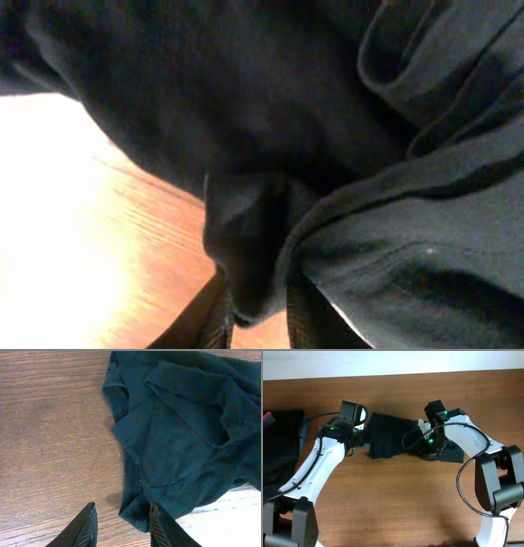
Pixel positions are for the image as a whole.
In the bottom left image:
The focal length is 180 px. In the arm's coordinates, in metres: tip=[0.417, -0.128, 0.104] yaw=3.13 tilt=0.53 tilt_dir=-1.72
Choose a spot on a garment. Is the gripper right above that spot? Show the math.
Garment: pixel (196, 430)
Where the gripper would land: (115, 483)
Offset right in the image ≈ 0.089 m
Offset up in the image ≈ 0.061 m
Image right, in the arm's axes = (cos(yaw), sin(yaw)) = (cos(3.13), sin(3.13)) = (-1.000, 0.012)
Image up, in the arm's axes = (-sin(yaw), cos(yaw)) = (-0.012, -1.000)
Move = offset right * image right + offset up * image up = 0.089 * (-1.000, 0.012) + 0.061 * (-0.012, -1.000) = (-0.090, -0.060) m
New position = tip + move = (0.417, -0.128) + (-0.090, -0.060) = (0.327, -0.188) m
Length of the move = sqrt((-0.090)^2 + (-0.060)^2) = 0.108 m
Lined up (within 0.02 m)? 0.108 >= 0.02, so no
